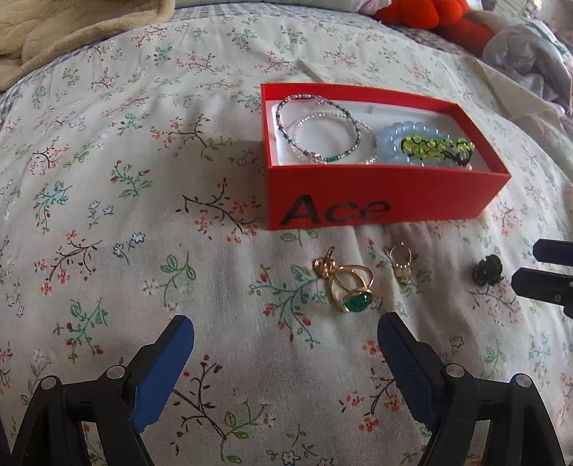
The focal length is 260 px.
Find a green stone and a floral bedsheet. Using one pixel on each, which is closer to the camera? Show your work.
Green stone: pixel (361, 301), depth ≈ 14.2 cm
Floral bedsheet: pixel (134, 204), depth ≈ 16.4 cm
Depths: 14.2 < 16.4
Answer: green stone
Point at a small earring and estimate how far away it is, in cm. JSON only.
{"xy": [403, 271], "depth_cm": 16.6}
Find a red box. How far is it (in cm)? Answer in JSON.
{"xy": [307, 194], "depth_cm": 14.5}
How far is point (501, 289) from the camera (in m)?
0.155
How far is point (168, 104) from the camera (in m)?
0.232
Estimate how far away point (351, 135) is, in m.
0.176
